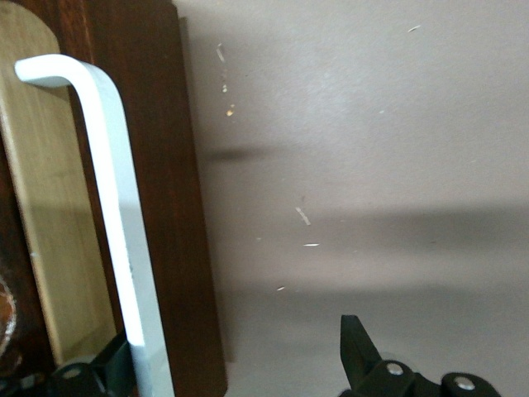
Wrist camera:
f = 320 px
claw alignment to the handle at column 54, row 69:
69 mm left / 115 mm up
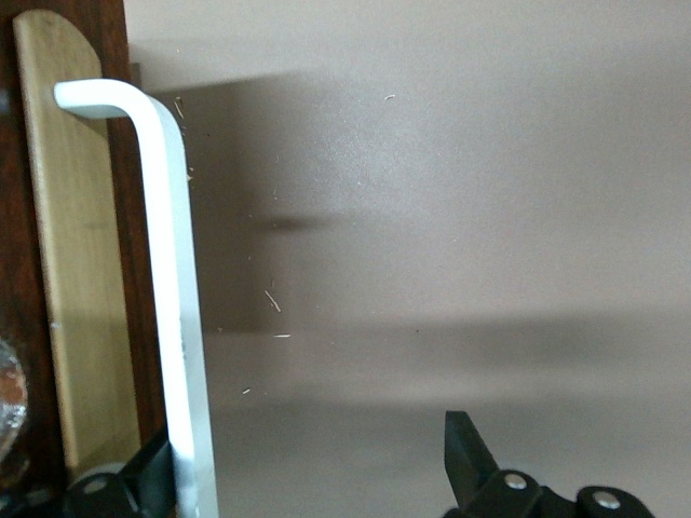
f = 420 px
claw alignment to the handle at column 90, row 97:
68 mm left / 115 mm up
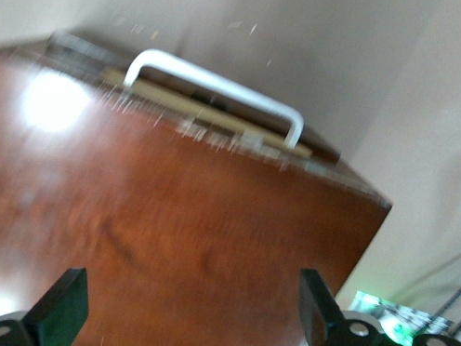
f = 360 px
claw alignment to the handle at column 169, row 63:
34 mm left / 119 mm up
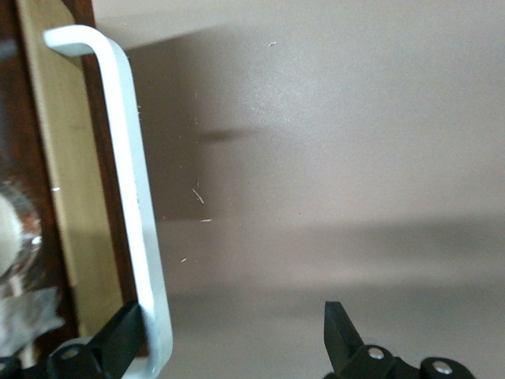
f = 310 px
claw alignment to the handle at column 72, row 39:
75 mm left / 135 mm up
